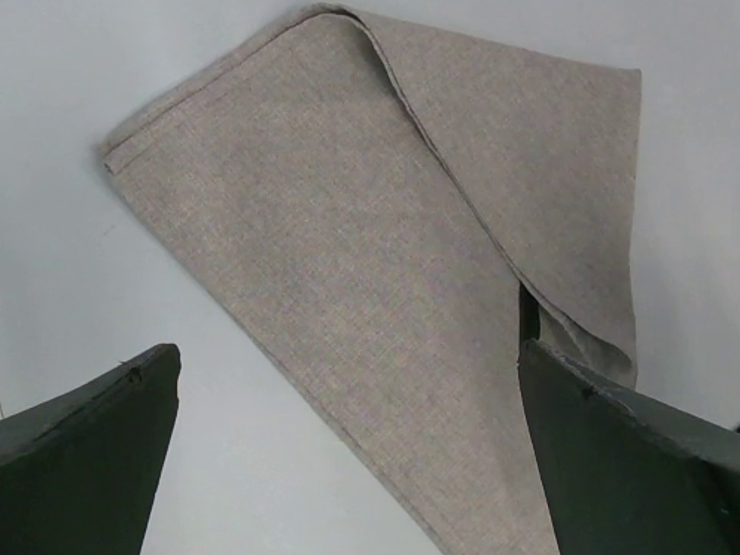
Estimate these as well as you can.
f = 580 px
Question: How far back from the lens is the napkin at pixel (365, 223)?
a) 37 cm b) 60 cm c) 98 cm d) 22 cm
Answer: a)

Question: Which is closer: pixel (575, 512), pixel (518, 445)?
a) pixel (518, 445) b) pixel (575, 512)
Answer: b)

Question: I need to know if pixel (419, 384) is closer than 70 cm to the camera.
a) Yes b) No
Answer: a)

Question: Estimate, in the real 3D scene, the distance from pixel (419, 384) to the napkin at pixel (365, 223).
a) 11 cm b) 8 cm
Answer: a)

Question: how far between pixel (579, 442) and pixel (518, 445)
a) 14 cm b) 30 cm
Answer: b)

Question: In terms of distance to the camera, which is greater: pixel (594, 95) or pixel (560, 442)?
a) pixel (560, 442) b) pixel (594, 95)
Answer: b)

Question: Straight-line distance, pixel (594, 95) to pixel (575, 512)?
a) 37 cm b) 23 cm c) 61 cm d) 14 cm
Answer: a)

